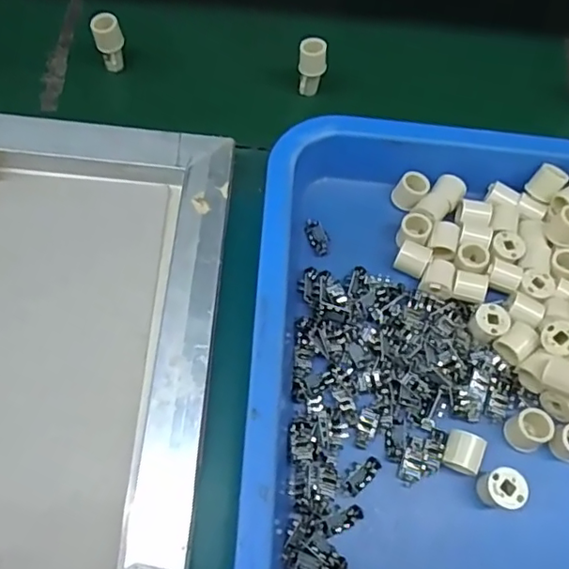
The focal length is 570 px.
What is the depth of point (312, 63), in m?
0.418
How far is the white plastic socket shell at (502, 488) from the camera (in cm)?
30.4
